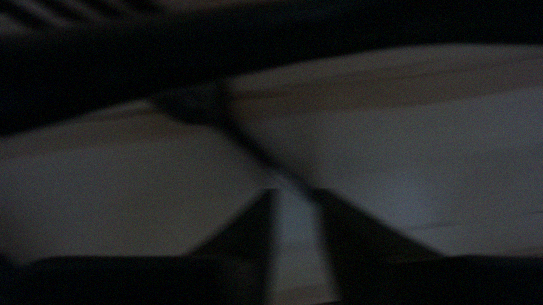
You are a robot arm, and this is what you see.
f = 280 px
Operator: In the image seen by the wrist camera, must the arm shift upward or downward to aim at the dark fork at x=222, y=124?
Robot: Up.
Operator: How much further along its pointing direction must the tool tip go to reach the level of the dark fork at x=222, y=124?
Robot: Around 0.007m.
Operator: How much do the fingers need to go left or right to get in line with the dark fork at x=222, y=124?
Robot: Left 0.030m.
